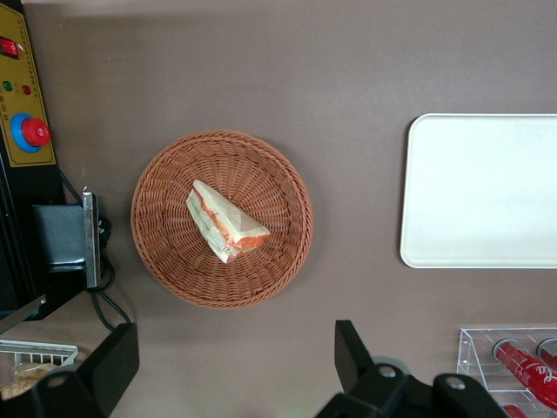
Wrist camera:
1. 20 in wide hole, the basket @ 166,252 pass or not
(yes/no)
yes
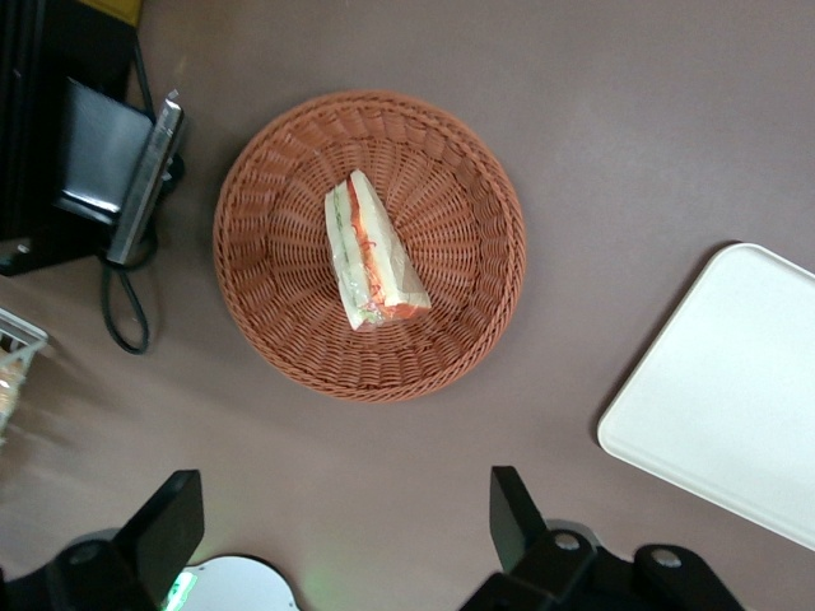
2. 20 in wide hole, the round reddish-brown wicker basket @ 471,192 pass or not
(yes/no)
yes
